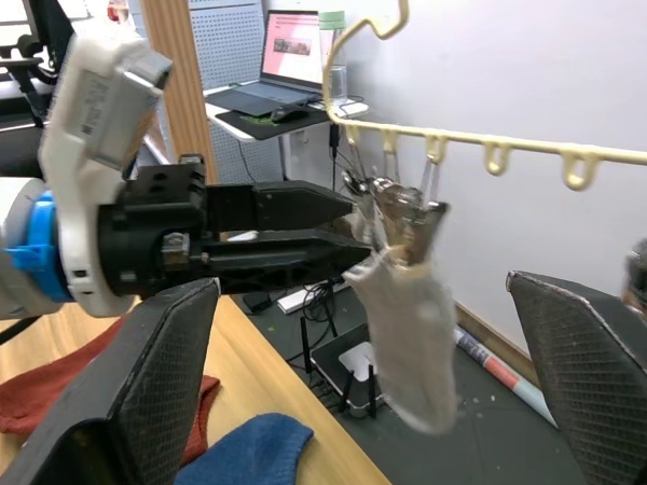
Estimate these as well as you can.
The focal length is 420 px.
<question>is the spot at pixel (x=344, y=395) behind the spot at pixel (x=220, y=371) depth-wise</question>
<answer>yep</answer>
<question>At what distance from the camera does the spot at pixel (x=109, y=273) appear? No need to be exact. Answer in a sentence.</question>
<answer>As far as I can tell, the spot at pixel (x=109, y=273) is 163 mm from the camera.</answer>
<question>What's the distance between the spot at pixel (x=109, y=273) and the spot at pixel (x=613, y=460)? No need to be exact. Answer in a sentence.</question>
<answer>As the crow flies, the spot at pixel (x=109, y=273) to the spot at pixel (x=613, y=460) is 163 mm.</answer>
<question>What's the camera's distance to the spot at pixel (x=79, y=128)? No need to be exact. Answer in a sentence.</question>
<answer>Seen from the camera, the spot at pixel (x=79, y=128) lies at a depth of 141 mm.</answer>
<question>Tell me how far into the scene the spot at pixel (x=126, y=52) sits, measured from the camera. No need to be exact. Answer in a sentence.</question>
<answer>The distance from the camera to the spot at pixel (x=126, y=52) comes out to 137 mm.</answer>
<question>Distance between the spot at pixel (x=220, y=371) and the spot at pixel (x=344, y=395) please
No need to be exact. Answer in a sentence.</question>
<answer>As the crow flies, the spot at pixel (x=220, y=371) to the spot at pixel (x=344, y=395) is 760 mm.</answer>
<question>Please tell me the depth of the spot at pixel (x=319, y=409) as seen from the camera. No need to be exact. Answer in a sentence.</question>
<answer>The depth at the spot at pixel (x=319, y=409) is 344 mm.</answer>
